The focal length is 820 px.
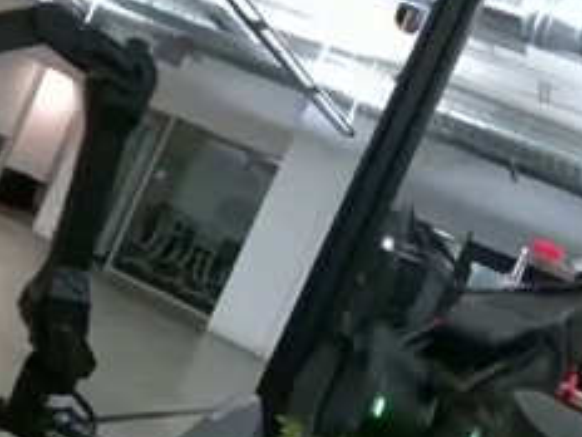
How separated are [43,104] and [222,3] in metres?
1.183

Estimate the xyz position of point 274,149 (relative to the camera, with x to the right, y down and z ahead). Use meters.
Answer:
(-0.097, -0.402, 4.906)

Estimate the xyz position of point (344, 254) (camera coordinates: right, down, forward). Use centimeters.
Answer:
(5.0, 3.4, 75.0)

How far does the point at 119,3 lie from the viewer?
5.036 meters

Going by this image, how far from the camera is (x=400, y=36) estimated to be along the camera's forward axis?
4.674m

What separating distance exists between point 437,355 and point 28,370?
0.512m

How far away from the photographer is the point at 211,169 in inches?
194.27

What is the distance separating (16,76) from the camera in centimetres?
478.4

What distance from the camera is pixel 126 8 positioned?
5.034 metres

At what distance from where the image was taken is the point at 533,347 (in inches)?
18.79

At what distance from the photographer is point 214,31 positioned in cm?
501.2

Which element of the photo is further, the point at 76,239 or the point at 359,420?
the point at 76,239

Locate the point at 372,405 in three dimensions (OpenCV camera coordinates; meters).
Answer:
(0.045, 0.103, 0.440)

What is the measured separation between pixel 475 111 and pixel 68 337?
402.7 centimetres

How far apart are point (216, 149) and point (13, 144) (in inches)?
46.18

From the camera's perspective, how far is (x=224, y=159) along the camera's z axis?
4931mm

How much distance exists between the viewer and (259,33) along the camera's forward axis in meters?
4.856

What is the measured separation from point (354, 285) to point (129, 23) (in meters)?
4.576

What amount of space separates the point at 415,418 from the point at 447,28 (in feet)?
1.397
